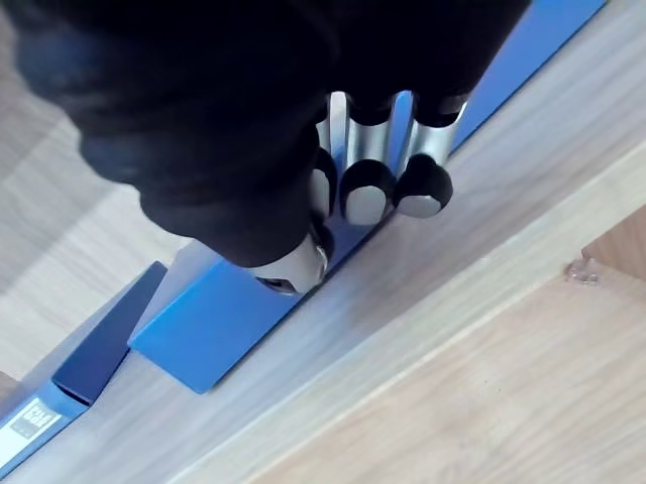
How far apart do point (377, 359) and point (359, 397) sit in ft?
0.067

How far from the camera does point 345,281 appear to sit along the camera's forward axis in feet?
0.517

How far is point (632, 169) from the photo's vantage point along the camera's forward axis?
10.2cm

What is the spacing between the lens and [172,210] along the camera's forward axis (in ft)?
0.212

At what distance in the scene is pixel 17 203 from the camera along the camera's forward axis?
392 mm

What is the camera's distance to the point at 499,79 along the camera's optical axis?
0.184 m

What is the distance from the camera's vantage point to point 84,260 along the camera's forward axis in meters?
0.419

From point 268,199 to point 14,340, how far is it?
0.587m

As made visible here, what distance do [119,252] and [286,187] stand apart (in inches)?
17.45

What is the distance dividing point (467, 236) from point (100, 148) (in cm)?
12.3

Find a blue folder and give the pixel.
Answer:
[233,323]

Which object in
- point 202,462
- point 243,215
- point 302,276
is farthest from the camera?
point 202,462

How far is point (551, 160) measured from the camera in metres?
0.124

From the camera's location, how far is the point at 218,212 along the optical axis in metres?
0.063

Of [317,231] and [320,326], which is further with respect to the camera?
[320,326]

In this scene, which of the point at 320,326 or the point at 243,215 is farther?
the point at 320,326

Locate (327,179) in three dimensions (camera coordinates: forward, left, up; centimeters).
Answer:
(10.0, -0.4, 2.5)

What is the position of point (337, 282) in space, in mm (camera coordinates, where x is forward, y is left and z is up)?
(161, -12, -15)
